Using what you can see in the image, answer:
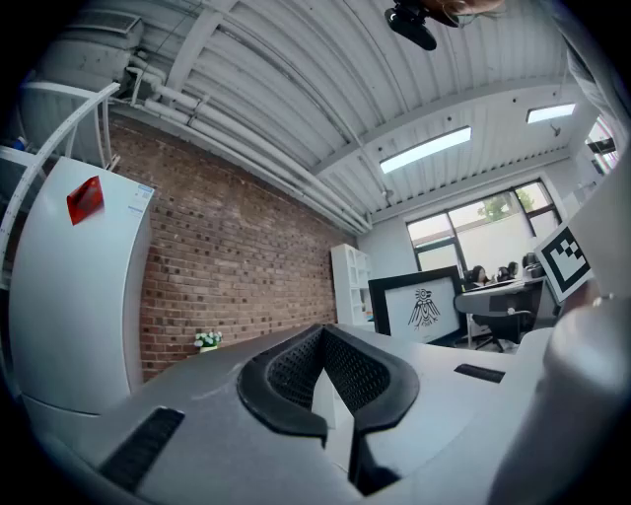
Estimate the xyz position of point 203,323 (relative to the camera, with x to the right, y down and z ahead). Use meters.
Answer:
(-0.825, 0.505, 0.852)

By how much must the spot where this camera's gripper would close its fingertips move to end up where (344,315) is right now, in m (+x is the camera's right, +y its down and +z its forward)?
(0.335, 0.797, 1.810)

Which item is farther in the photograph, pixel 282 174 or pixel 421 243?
pixel 421 243

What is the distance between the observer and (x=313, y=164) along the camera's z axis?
188.2 cm

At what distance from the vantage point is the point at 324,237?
7.723ft

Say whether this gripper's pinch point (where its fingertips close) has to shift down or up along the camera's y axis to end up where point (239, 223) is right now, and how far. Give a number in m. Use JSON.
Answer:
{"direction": "up", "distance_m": 0.324}

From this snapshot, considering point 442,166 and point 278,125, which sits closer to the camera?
point 278,125

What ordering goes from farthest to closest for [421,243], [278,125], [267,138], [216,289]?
1. [421,243]
2. [267,138]
3. [278,125]
4. [216,289]

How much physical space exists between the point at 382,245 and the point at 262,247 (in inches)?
94.68

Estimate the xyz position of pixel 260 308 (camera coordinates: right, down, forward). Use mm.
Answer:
(-525, 502, 1245)

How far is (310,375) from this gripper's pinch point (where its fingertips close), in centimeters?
4.2

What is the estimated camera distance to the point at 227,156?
1249 mm

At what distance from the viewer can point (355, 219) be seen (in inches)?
109.37

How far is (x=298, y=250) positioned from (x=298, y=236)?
0.188 metres

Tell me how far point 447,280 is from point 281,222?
5.579 ft

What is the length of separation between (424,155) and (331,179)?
1.295m

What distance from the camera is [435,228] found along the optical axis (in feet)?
8.672

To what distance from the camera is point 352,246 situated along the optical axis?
3.125 metres

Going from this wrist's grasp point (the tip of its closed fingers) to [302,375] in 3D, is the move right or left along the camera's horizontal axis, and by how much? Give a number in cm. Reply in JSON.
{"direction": "left", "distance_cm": 1.9}

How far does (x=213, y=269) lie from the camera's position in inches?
39.95

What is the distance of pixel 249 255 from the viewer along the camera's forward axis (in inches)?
51.05

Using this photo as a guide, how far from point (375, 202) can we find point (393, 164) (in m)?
1.370

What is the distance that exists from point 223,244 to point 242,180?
29.50 inches

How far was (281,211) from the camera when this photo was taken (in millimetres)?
1750

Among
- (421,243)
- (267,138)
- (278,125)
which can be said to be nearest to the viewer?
(278,125)

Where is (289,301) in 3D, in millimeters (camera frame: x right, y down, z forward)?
(-315, 517, 1517)
